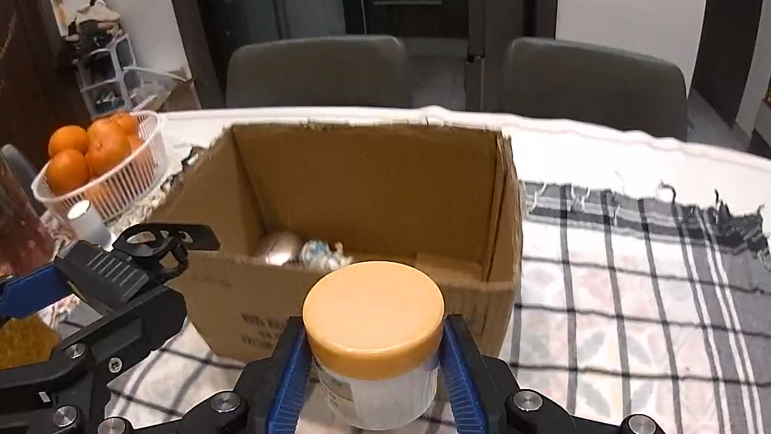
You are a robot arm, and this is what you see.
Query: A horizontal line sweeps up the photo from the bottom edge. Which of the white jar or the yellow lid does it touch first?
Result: the white jar
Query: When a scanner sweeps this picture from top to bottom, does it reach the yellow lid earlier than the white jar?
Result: yes
